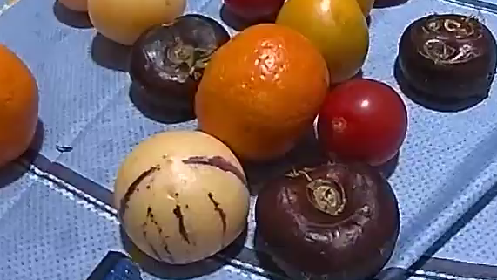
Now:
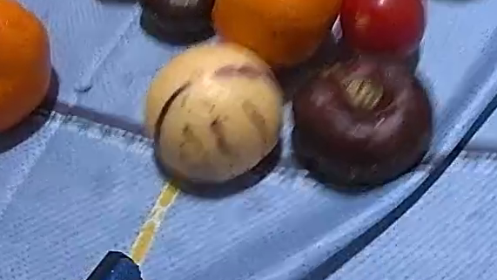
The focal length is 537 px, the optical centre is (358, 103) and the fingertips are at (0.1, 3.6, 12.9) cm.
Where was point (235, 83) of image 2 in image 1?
[202, 174]
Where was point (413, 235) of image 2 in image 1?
out of view
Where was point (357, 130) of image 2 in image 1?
[315, 236]
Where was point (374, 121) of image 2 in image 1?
[331, 232]
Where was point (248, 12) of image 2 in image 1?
[224, 105]
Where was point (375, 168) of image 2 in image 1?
[326, 278]
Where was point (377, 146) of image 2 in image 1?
[332, 255]
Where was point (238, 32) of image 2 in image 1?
[213, 123]
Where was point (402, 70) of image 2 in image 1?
[369, 182]
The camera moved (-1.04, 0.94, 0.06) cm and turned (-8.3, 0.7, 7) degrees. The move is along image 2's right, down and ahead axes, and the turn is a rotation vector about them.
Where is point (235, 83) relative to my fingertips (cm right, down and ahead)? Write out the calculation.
Same point in image 1: (202, 174)
Lens distortion: too large to triangulate
Depth ~ 14.4 cm
Right of the camera = (x - centre x) * depth / focal length = (235 - 358) * 14.4 / 537 = -3.3 cm
Down from the camera = (y - centre y) * depth / focal length = (83 - 103) * 14.4 / 537 = -0.5 cm
From the fingertips = (right, down, depth) - fingertips = (-3.3, -0.5, 14.4) - (0.1, 3.6, 12.9) = (-3.4, -4.1, 1.5) cm
Between the fingers? no
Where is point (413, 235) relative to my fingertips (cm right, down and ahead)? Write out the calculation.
Same point in image 1: out of view, so can't triangulate
Depth ~ 14.7 cm
Right of the camera = (x - centre x) * depth / focal length = (413 - 358) * 14.7 / 537 = 1.5 cm
Down from the camera = (y - centre y) * depth / focal length = (235 - 103) * 14.7 / 537 = 3.6 cm
From the fingertips = (right, down, depth) - fingertips = (1.5, 3.6, 14.7) - (0.1, 3.6, 12.9) = (1.4, 0.0, 1.8) cm
Between the fingers? no
